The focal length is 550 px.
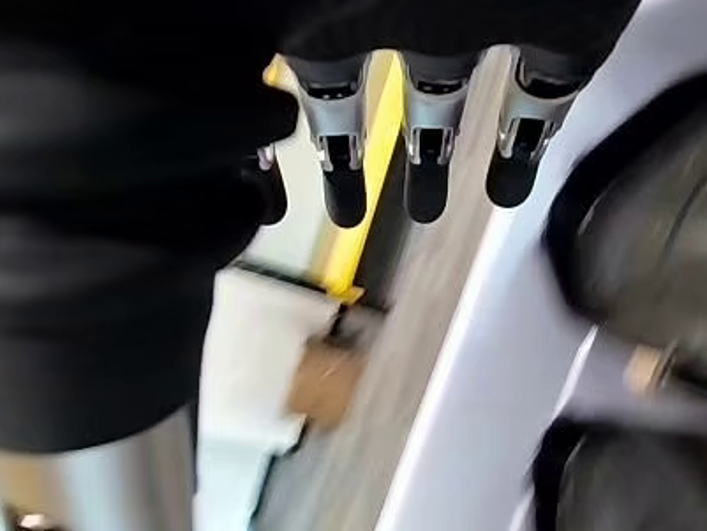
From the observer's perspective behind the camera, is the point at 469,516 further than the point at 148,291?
Yes

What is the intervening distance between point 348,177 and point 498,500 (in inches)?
10.66

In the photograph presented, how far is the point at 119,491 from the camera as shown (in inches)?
2.77

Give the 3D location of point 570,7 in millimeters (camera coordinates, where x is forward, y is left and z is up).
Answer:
(76, -30, 35)

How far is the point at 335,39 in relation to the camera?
82 millimetres

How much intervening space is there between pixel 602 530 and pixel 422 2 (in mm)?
295

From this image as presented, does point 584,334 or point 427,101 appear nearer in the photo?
point 427,101

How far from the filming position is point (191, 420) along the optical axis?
0.076 m

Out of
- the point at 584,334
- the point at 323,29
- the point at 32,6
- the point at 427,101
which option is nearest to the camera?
the point at 32,6

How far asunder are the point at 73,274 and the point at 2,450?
0.085 ft

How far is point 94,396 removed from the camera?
65 mm

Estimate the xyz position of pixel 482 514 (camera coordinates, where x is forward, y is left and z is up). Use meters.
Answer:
(0.350, -0.084, -0.163)

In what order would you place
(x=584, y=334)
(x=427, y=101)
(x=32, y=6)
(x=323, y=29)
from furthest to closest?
(x=584, y=334), (x=427, y=101), (x=323, y=29), (x=32, y=6)

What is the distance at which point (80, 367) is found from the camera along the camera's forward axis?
0.063m

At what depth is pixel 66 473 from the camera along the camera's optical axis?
0.067 m

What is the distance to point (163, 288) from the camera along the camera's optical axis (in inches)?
2.46

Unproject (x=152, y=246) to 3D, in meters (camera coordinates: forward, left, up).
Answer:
(0.060, 0.021, 0.002)

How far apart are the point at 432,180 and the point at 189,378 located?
11.9 centimetres

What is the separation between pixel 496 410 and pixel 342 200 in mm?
216

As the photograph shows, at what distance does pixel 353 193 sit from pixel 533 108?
0.064 metres

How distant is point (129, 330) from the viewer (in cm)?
6.3

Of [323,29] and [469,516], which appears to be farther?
[469,516]

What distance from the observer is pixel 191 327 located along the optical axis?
6.8 cm
